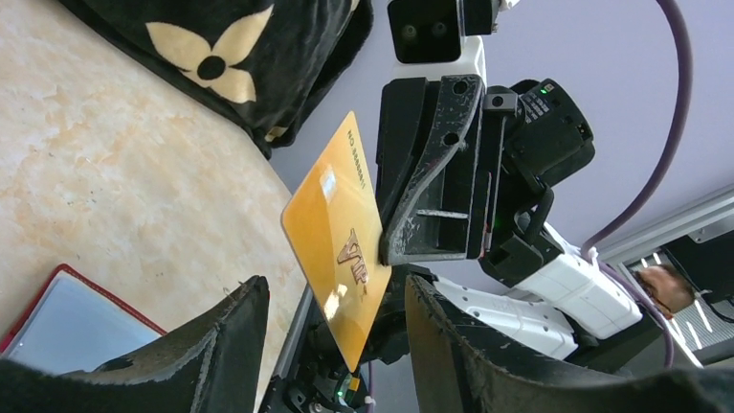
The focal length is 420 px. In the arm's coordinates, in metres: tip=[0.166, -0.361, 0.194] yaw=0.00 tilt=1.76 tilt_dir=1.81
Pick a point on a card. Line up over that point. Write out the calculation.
Card: pixel (341, 240)
Going straight down, the gripper lands at: (334, 283)
Error right in the picture: about -0.013 m
Error up in the picture: about 0.000 m
Picture right, in the arm's axes = (cos(yaw), sin(yaw)) = (cos(0.00), sin(0.00)) = (1.000, 0.000)
Picture up, in the arm's axes = (-sin(yaw), cos(yaw)) = (0.000, 1.000)
Move = error right * picture right + error up * picture up = -0.013 * (1.000, 0.000) + 0.000 * (0.000, 1.000) = (-0.013, 0.000) m
Goal = tip + move = (0.166, -0.361) + (-0.013, 0.000) = (0.153, -0.361) m
Distance to move = sqrt((-0.013)^2 + 0.000^2) = 0.013 m
Lined up before the move (within 0.02 m)? 0.013 < 0.02, so yes
